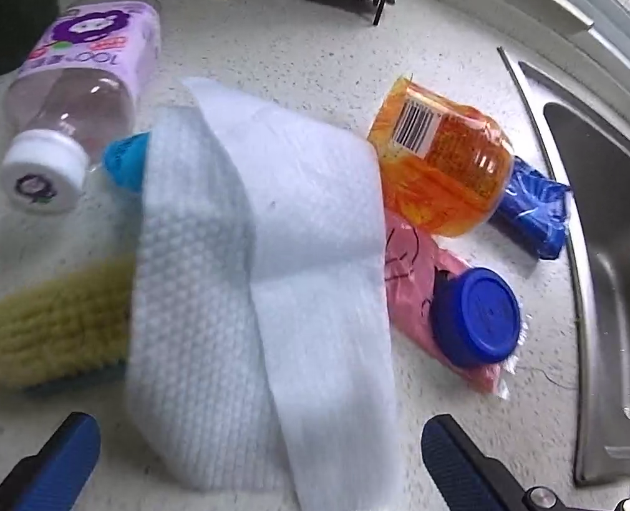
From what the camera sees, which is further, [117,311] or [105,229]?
[105,229]

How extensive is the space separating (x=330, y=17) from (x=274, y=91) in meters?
0.12

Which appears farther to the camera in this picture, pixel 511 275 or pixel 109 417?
pixel 511 275

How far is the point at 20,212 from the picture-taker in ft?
0.49

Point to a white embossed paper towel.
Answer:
(252,284)

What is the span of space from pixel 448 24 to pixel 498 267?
0.27m

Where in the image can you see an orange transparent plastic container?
[446, 159]

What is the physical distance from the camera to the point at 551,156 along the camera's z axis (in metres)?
0.27

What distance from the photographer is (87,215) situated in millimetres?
157

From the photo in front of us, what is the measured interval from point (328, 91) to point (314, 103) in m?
0.02

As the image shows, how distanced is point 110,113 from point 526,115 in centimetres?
32.3

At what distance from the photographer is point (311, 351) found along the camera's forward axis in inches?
5.12

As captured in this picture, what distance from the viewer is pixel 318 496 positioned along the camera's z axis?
12.6 centimetres

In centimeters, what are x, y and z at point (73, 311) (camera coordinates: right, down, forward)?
(-9.0, 1.9, 12.1)

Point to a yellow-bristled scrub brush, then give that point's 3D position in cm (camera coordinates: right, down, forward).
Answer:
(59, 321), at (-9.5, 2.3, 11.8)

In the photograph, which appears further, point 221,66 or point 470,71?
point 470,71

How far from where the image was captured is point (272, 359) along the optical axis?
0.409 ft

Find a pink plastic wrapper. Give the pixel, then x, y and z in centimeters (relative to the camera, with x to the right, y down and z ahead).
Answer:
(413,284), at (4.6, 1.2, 17.1)

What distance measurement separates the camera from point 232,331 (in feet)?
0.40

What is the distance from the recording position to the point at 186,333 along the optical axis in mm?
114

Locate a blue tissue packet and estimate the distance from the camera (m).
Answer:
[532, 210], 0.203 m

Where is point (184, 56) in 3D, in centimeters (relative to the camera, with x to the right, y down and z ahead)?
(-7.9, -13.3, 21.6)

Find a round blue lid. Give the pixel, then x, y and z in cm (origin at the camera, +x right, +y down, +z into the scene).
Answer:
(474, 316), at (7.1, 2.5, 15.7)
